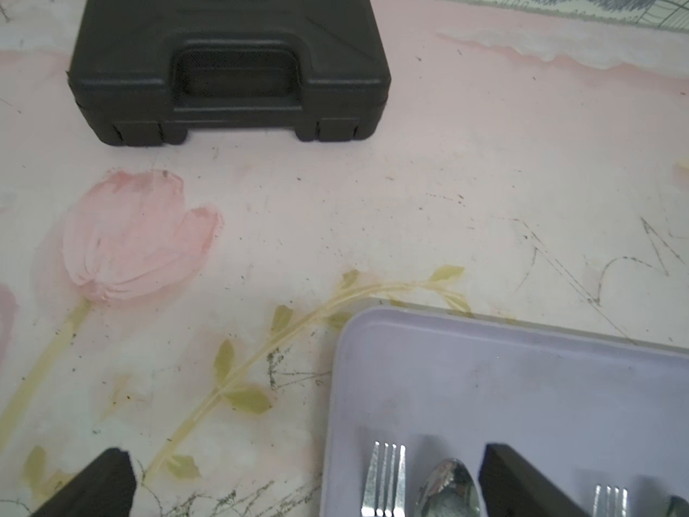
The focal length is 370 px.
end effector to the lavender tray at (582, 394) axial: 117 millimeters
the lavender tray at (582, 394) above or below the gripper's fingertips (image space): above
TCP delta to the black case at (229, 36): 59 millimeters left, 104 millimeters up, 257 millimeters forward
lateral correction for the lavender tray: right
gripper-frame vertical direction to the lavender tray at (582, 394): down
